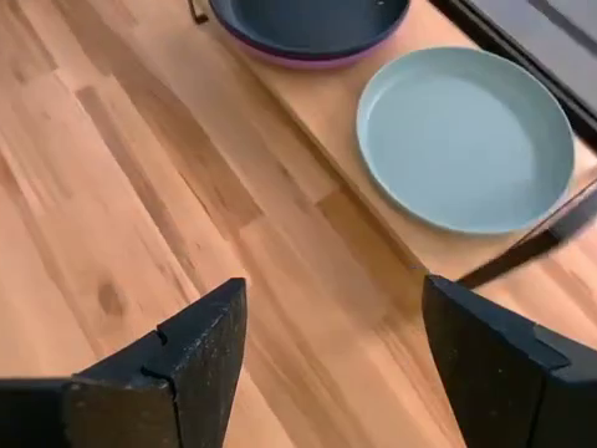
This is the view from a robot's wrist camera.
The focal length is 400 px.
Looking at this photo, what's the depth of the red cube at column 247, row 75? I can't spot any red cube.
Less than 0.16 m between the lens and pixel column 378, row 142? No.
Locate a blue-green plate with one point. column 464, row 137
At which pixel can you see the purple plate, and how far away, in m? column 316, row 64, 0.368 m
